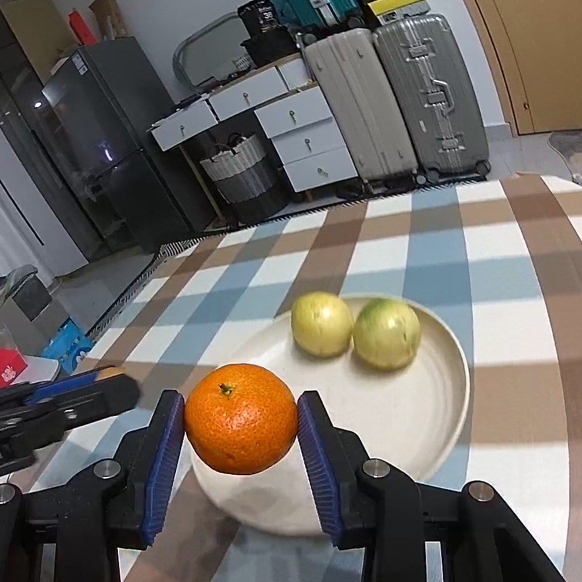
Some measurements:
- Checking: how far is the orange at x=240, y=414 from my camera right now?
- The estimated depth of the orange at x=240, y=414 from the camera is 11 cm.
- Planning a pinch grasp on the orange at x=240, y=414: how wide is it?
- The real-world width of the orange at x=240, y=414 is close to 4 cm.
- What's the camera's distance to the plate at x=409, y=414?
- The distance from the camera to the plate at x=409, y=414 is 21 cm.
